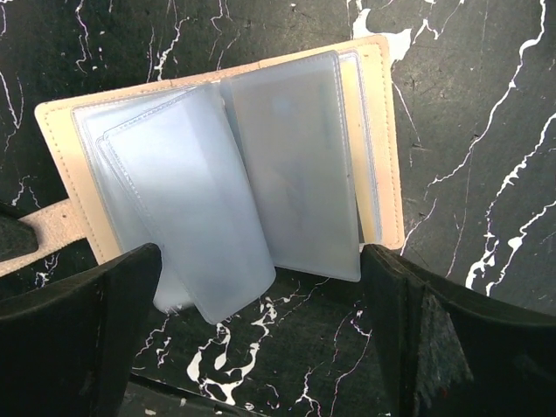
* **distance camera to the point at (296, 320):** 209 mm
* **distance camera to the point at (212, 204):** 154 mm
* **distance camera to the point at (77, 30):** 163 mm
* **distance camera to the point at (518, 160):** 169 mm
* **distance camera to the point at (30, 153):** 185 mm
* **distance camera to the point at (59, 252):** 205 mm
